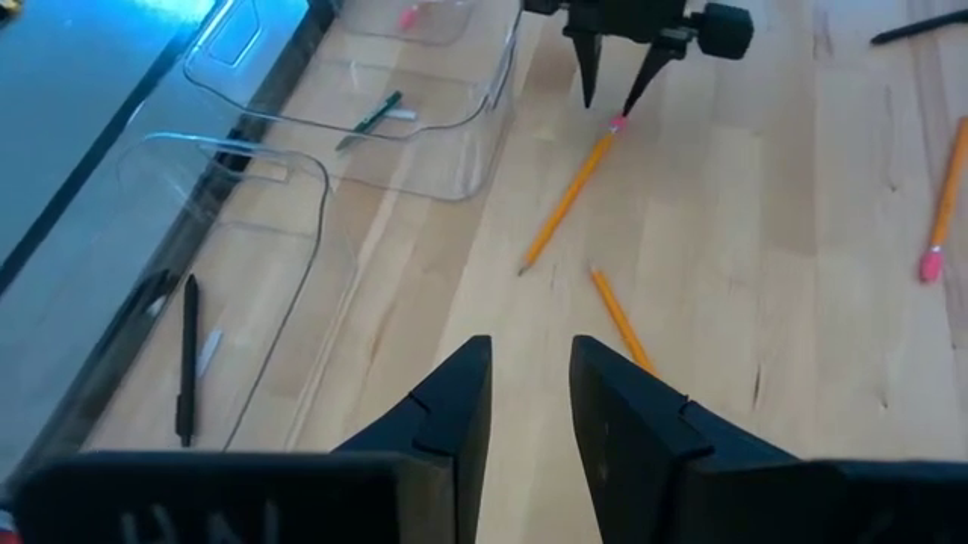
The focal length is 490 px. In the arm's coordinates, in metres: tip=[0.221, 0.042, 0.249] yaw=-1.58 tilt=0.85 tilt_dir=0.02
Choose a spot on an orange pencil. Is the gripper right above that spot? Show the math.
Orange pencil: at (932, 262)
Spot straight below the gripper: (517, 487)
Error right in the picture ≈ 0.336 m
Error up in the picture ≈ 0.162 m
Picture right, in the arm's axes = (cos(yaw), sin(yaw)) = (cos(-1.58), sin(-1.58)) = (-0.009, -1.000)
Picture up, in the arm's axes = (-sin(yaw), cos(yaw)) = (1.000, -0.009)
Move = error right * picture right + error up * picture up = 0.336 * (-0.009, -1.000) + 0.162 * (1.000, -0.009) = (0.159, -0.337) m
New position = tip + move = (0.221, 0.042) + (0.159, -0.337) = (0.380, -0.295) m
Length of the move = sqrt(0.159^2 + (-0.337)^2) = 0.373 m
Lined up (within 0.02 m)? 0.373 >= 0.02, so no
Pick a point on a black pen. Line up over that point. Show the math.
Black pen: at (189, 327)
Spot straight below the gripper: (517, 487)
Error right in the picture ≈ -0.264 m
Error up in the picture ≈ 0.121 m
Picture right, in the arm's axes = (cos(yaw), sin(yaw)) = (cos(-1.58), sin(-1.58)) = (-0.009, -1.000)
Picture up, in the arm's axes = (-sin(yaw), cos(yaw)) = (1.000, -0.009)
Move = error right * picture right + error up * picture up = -0.264 * (-0.009, -1.000) + 0.121 * (1.000, -0.009) = (0.123, 0.263) m
New position = tip + move = (0.221, 0.042) + (0.123, 0.263) = (0.344, 0.305) m
Length of the move = sqrt(0.123^2 + 0.263^2) = 0.290 m
Lined up to begin with (within 0.02 m)? 0.290 >= 0.02, so no
